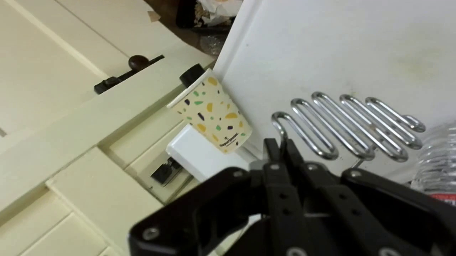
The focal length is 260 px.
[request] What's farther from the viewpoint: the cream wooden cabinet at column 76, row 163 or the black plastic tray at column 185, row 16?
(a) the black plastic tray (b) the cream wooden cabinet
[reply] (a) the black plastic tray
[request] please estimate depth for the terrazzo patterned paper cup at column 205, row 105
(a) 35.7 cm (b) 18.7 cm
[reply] (a) 35.7 cm
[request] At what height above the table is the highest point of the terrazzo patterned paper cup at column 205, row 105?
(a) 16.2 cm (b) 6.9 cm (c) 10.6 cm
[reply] (b) 6.9 cm
